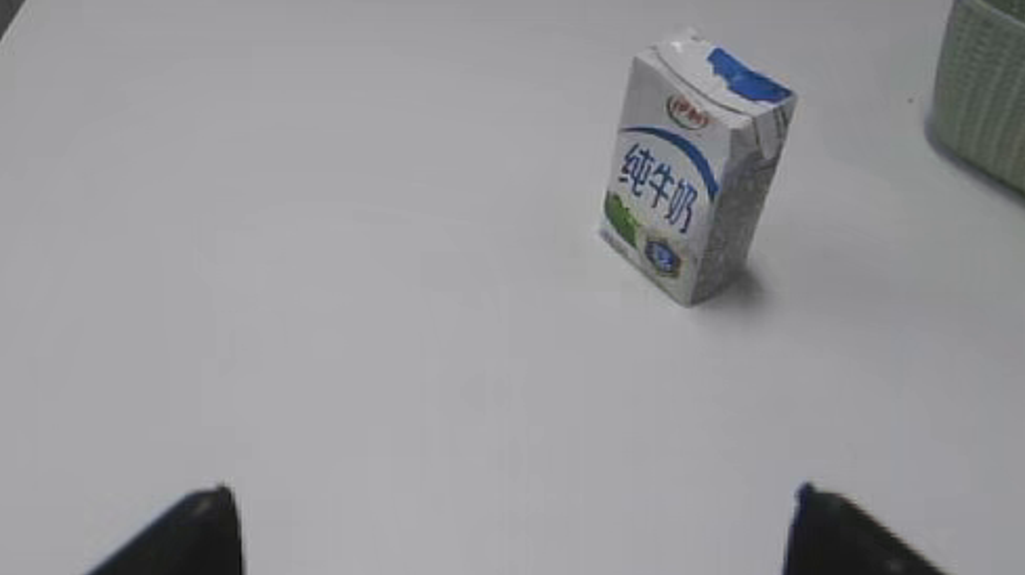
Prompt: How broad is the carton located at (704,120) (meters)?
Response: I'd put it at 0.070 m.

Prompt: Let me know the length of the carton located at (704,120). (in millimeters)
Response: Best guess, 112 mm.

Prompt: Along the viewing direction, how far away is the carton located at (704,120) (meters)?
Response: It's 0.426 m away.

